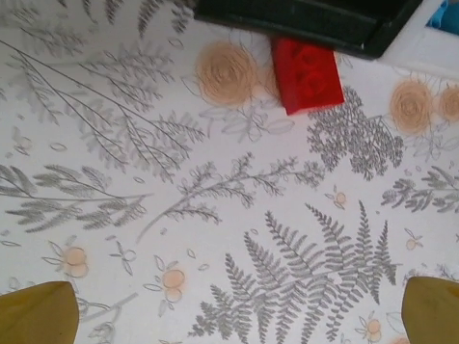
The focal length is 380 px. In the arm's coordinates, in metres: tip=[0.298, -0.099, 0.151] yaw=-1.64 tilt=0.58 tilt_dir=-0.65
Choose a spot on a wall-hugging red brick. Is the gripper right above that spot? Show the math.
Wall-hugging red brick: at (308, 75)
Where the gripper would land: (159, 223)
Gap right in the picture: about 0.087 m
Gap up in the picture: about 0.087 m
Picture right, in the arm's axes = (cos(yaw), sin(yaw)) = (cos(-1.64), sin(-1.64)) = (-0.069, -0.998)
Picture up, in the arm's axes = (-sin(yaw), cos(yaw)) = (0.998, -0.069)
Move = gap right * picture right + gap up * picture up = 0.087 * (-0.069, -0.998) + 0.087 * (0.998, -0.069) = (0.081, -0.093) m
New position = tip + move = (0.298, -0.099) + (0.081, -0.093) = (0.379, -0.192) m
Length of the move = sqrt(0.081^2 + (-0.093)^2) = 0.123 m
Lined up (within 0.02 m)? 0.123 >= 0.02, so no
